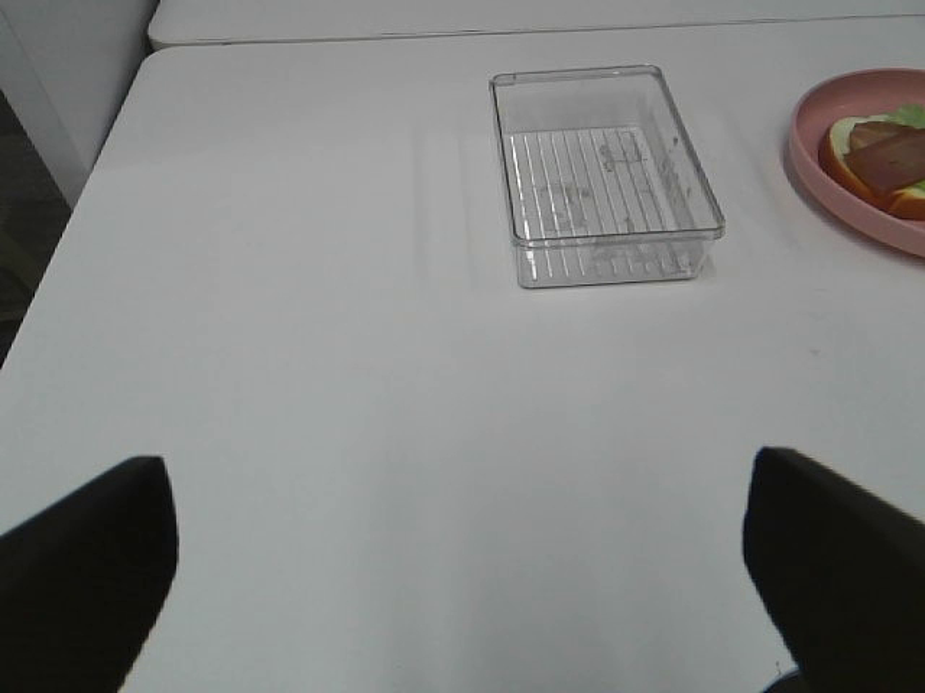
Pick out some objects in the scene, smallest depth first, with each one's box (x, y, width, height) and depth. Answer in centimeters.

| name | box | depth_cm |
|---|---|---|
| sandwich | [818, 104, 107, 117] | 50.8 |
| pink plate | [789, 68, 136, 189] | 58.5 |

